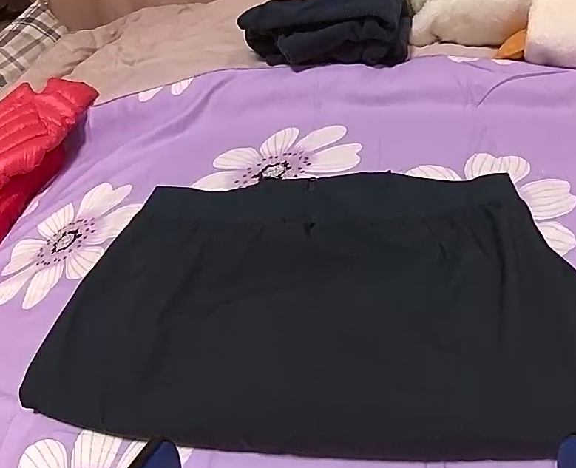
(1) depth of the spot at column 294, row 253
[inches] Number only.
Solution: 18.2
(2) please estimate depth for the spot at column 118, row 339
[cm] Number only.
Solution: 42.9
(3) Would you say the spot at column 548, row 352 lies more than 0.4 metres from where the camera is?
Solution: no
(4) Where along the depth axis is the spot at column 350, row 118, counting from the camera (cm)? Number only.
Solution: 72.4
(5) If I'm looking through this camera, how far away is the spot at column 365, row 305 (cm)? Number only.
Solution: 39.6
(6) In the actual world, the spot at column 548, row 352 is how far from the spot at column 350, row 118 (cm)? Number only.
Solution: 51.7
